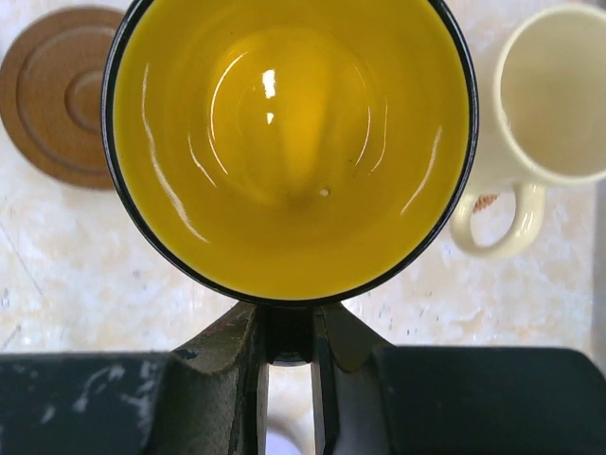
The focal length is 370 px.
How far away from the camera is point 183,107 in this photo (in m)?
0.106

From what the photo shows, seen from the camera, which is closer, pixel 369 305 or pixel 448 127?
pixel 448 127

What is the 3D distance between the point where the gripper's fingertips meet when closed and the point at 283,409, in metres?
0.144

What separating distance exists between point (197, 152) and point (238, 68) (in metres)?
0.029

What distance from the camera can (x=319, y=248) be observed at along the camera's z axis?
0.109 m

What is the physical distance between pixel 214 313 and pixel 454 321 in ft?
0.554

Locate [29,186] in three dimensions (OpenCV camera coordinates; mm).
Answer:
(-168, -27, 226)

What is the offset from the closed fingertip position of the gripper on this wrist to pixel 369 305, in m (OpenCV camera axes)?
(0.050, 0.032, 0.108)

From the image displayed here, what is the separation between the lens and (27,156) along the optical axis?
0.707ft

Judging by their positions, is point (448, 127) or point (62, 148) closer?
point (448, 127)

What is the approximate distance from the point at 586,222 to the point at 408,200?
257mm

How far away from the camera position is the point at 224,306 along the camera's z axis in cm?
24.4

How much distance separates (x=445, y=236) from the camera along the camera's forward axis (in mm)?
264

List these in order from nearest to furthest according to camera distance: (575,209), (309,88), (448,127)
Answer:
1. (448,127)
2. (309,88)
3. (575,209)

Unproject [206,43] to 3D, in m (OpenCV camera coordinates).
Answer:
(-0.026, -0.052, 0.102)

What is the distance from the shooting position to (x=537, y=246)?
0.275m

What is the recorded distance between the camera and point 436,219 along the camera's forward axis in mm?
93

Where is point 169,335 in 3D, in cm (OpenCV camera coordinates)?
(-8.6, 6.8, 23.9)

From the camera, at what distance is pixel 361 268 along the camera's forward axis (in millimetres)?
98

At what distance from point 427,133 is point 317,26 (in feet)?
0.147

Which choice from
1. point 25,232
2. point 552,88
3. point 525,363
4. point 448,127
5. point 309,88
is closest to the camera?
point 525,363

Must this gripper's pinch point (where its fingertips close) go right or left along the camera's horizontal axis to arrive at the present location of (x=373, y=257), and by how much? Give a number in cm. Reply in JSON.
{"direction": "right", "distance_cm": 2.3}

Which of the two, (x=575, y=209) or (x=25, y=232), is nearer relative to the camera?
(x=25, y=232)

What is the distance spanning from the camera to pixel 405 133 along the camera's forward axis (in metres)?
0.109

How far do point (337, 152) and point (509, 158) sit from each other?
0.091 m

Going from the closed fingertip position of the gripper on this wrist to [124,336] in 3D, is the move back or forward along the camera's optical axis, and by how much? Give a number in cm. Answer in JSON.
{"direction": "forward", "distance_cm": 8.6}

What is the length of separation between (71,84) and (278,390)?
0.233 m
